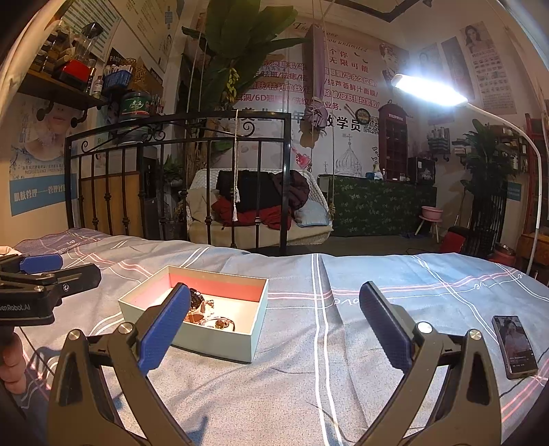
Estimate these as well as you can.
Between the watch at [196, 301] and pixel [320, 215], the one that lies farther from the camera is pixel [320, 215].
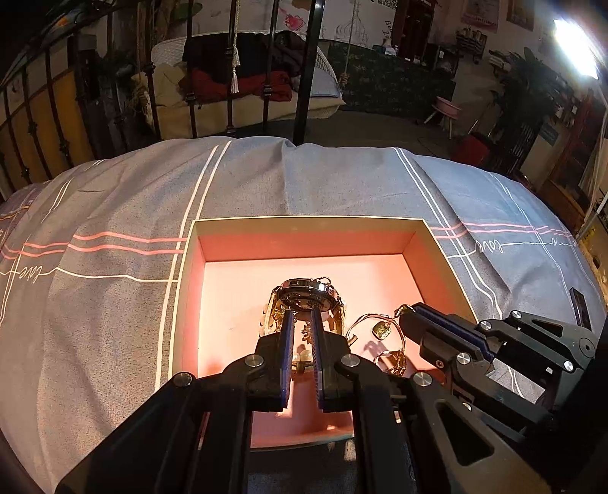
Between the bed at [114, 213] and the watch at [308, 295], the one that lies farther from the camera is the bed.
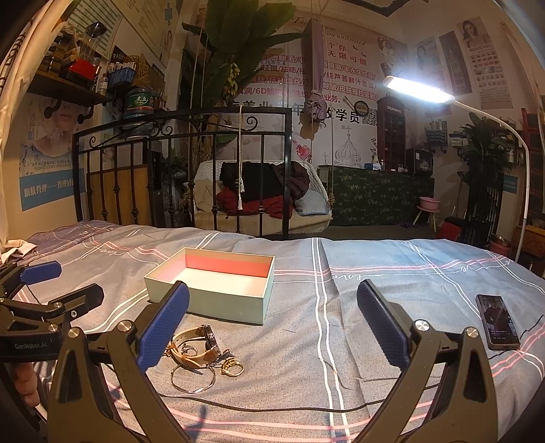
Between pixel [201, 134] and pixel [391, 105], the one that lies farther from the camera is pixel [391, 105].
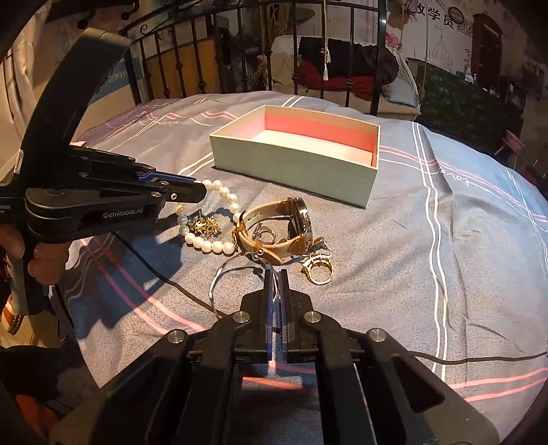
Between the tan-strapped wristwatch at [277, 229] and pixel [126, 78], the one that lies farther from the camera is pixel [126, 78].
